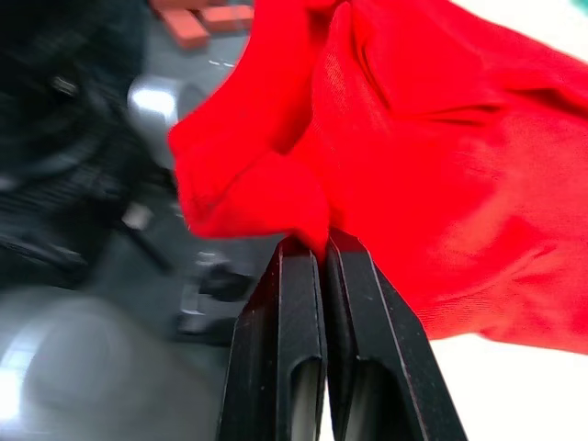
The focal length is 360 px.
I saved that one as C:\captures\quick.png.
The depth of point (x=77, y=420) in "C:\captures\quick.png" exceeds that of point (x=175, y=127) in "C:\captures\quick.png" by 10.3 centimeters.
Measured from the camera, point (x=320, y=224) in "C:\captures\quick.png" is 8.0 centimeters away.
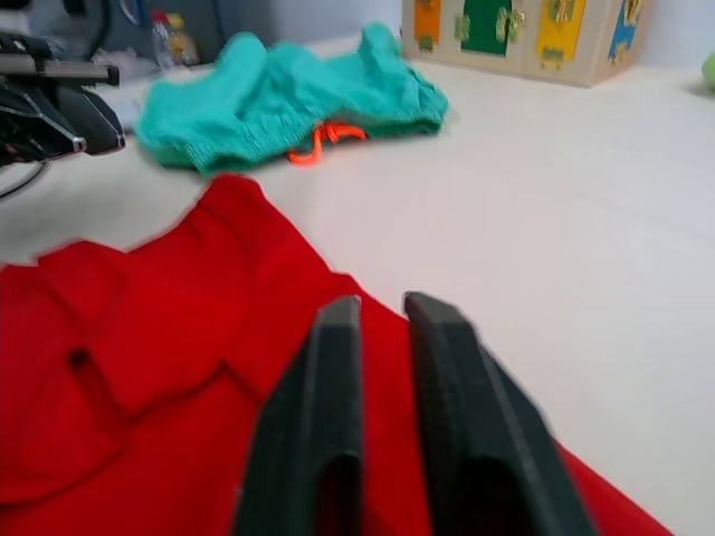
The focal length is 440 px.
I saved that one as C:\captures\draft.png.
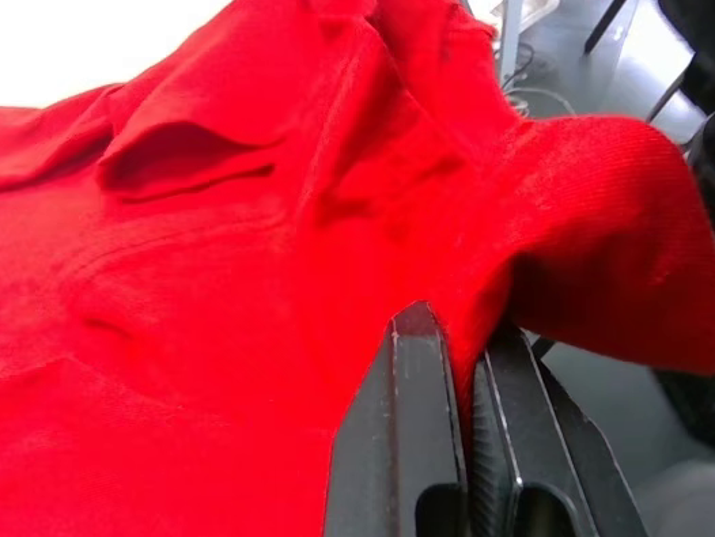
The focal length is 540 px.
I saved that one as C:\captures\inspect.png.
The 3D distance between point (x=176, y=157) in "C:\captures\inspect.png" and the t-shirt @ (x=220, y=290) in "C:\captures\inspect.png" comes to 6.6 centimeters.
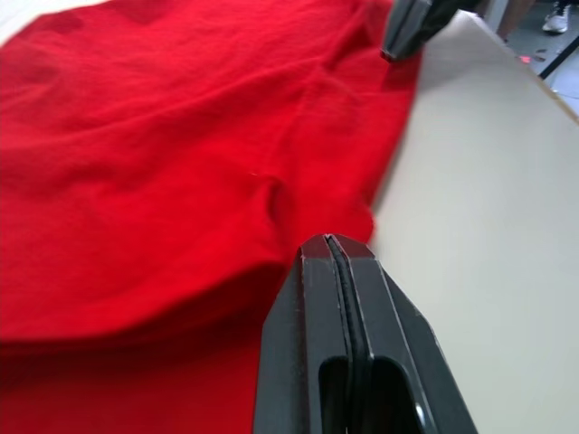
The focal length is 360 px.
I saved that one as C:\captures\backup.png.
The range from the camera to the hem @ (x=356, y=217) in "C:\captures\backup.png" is 12.7 centimeters.
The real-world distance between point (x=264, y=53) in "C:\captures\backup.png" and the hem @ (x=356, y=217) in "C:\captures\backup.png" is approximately 14.1 centimeters.
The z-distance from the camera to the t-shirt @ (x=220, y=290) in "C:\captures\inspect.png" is 14.6 centimeters.
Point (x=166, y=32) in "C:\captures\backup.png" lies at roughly 25.5 centimeters from the camera.
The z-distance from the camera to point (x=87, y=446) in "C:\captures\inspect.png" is 12.2 centimeters.
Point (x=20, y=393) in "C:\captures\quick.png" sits 20.8 centimeters from the camera.
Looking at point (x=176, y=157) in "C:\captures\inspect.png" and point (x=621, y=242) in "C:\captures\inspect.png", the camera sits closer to point (x=621, y=242) in "C:\captures\inspect.png".
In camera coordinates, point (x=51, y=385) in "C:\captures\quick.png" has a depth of 21.8 centimeters.
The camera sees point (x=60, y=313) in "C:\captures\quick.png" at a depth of 23.8 centimeters.
